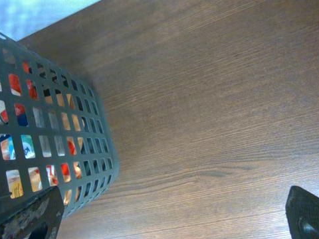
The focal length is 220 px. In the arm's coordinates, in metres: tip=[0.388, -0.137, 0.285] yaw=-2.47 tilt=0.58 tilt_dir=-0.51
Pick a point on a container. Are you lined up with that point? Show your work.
Container: pixel (92, 133)
Where the gripper would land: (217, 155)
Error right in the picture: about -0.201 m
Error up in the picture: about 0.037 m
Picture right, in the arm's axes = (cos(yaw), sin(yaw)) = (cos(-2.47), sin(-2.47)) = (-0.783, -0.622)
Picture up, in the arm's axes = (-sin(yaw), cos(yaw)) = (0.622, -0.783)
Move = error right * picture right + error up * picture up = -0.201 * (-0.783, -0.622) + 0.037 * (0.622, -0.783) = (0.180, 0.096) m
New position = tip + move = (0.388, -0.137) + (0.180, 0.096) = (0.568, -0.041) m
Distance to move = sqrt(0.180^2 + 0.096^2) = 0.204 m
Lined up (within 0.02 m)? 0.204 >= 0.02, so no
